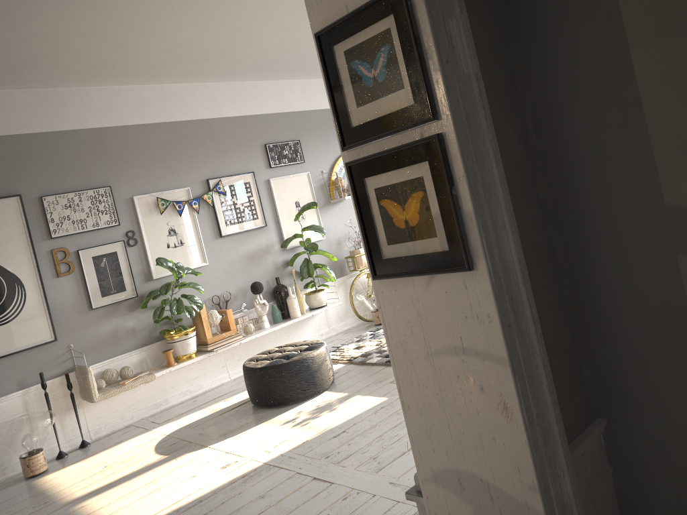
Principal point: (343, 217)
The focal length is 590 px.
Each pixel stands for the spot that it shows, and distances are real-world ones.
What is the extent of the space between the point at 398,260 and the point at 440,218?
204mm

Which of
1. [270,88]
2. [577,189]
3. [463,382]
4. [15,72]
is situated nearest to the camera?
[463,382]

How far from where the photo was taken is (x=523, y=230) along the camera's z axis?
1709 millimetres

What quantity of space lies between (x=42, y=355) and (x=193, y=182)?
81.7 inches

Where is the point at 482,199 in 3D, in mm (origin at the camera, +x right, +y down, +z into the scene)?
(354, -45, 1515)

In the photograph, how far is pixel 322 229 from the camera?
21.4 ft

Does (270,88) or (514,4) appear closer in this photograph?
(514,4)

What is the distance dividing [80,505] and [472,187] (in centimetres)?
344

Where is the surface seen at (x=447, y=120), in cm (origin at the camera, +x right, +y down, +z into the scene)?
(26, -24, 149)

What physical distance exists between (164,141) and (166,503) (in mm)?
3461

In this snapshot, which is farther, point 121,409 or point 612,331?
point 121,409

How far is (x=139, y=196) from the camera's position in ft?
18.1

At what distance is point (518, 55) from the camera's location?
1.79 m

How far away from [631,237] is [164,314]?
184 inches

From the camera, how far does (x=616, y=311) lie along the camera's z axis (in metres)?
1.72

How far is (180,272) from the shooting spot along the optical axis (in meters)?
5.36

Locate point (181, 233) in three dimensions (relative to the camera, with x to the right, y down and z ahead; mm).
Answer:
(-1568, 156, 5745)

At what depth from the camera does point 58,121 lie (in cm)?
515

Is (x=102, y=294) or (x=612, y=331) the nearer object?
(x=612, y=331)

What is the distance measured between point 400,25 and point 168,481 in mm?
3286

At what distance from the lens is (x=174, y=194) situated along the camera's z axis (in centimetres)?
576

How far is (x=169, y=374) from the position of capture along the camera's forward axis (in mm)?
5482

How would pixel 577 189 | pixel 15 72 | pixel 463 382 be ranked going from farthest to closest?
pixel 15 72, pixel 577 189, pixel 463 382
